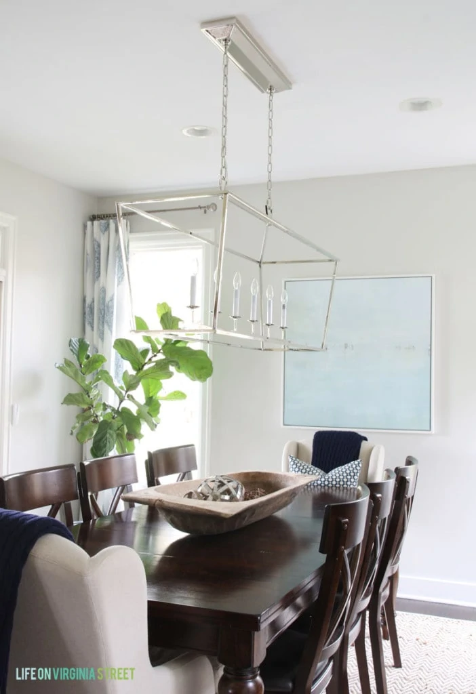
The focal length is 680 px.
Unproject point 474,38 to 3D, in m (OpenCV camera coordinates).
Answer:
(0.96, -1.25, 2.77)

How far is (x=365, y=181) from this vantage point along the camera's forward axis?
15.4 feet

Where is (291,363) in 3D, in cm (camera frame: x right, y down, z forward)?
(38, 12, 482)

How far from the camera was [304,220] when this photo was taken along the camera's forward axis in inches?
192

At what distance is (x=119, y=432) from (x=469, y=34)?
320 centimetres

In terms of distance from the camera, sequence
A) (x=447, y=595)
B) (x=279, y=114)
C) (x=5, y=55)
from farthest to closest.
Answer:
(x=447, y=595) > (x=279, y=114) > (x=5, y=55)

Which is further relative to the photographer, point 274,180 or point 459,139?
point 274,180

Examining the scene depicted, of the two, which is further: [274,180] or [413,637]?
[274,180]

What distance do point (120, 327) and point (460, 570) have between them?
9.65ft

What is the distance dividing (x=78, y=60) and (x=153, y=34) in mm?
442

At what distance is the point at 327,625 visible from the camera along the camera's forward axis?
1.98 metres

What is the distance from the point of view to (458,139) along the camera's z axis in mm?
3967

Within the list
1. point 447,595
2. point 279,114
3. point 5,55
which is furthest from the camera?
point 447,595

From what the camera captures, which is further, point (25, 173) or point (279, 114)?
point (25, 173)

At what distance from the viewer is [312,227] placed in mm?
4840

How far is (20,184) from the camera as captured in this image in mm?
4613

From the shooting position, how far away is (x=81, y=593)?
1.36 meters

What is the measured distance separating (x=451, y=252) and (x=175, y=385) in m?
2.25

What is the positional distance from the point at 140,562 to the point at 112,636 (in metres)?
0.16

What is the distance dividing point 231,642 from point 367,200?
3610 millimetres

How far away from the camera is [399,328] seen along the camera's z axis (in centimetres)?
456

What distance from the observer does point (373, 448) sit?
397cm

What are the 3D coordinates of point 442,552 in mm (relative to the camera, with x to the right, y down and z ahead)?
(1313, 1318, 4383)
